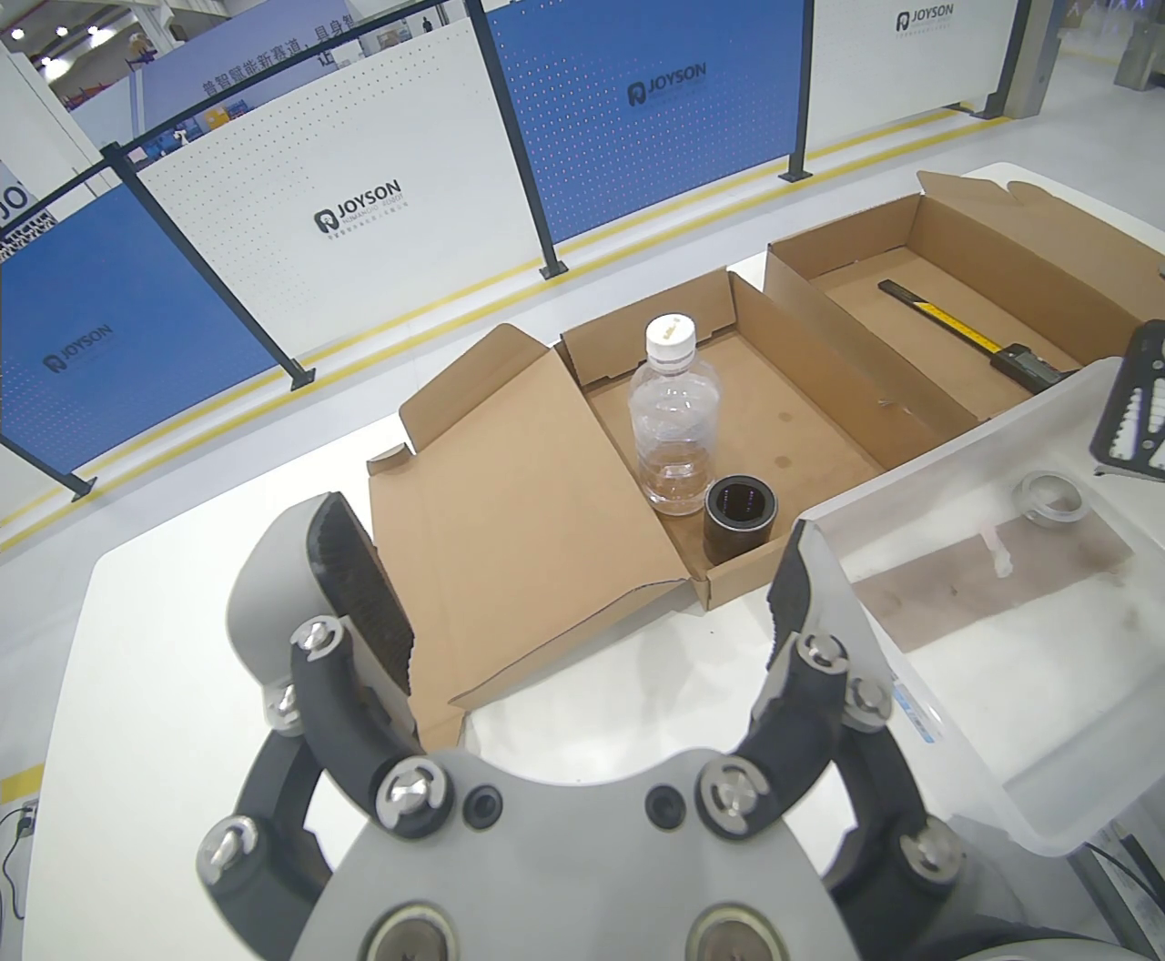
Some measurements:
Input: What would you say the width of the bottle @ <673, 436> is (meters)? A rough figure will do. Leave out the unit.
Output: 0.06
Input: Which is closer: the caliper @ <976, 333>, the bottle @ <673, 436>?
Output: bottle
